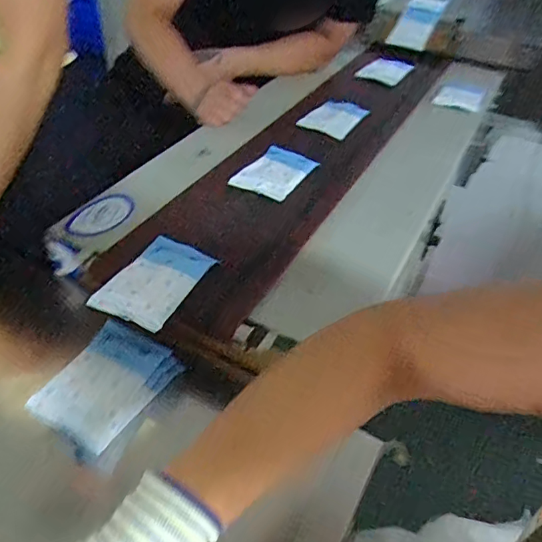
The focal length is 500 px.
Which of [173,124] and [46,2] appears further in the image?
[173,124]

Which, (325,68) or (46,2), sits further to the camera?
(325,68)

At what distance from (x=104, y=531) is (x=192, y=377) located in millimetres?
352

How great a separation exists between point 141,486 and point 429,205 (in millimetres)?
1338

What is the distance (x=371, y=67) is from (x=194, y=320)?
722 mm

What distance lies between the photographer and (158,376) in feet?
1.813

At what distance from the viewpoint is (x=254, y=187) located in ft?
2.328

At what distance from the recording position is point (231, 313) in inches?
23.51

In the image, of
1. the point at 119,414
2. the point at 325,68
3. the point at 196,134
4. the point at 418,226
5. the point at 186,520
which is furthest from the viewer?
the point at 418,226

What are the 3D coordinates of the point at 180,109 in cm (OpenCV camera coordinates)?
(-16.0, -28.5, 88.0)

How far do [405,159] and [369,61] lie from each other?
0.293 metres

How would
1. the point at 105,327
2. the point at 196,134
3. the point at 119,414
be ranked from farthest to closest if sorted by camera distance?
the point at 196,134
the point at 105,327
the point at 119,414

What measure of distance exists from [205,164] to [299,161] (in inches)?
7.34

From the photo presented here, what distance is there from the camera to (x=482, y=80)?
120.7cm

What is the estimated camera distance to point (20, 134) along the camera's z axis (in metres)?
0.583

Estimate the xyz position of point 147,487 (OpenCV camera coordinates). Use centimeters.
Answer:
(-6.9, 12.1, 28.0)

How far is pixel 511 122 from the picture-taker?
1224mm

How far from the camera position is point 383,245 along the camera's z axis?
1.638 m

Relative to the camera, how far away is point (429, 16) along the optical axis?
121.8cm

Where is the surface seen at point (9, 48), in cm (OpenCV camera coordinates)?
(-27.6, -23.5, 52.8)

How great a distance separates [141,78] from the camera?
88.9 cm

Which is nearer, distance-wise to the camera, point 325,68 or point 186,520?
point 186,520

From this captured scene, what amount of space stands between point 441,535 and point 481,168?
1.030m
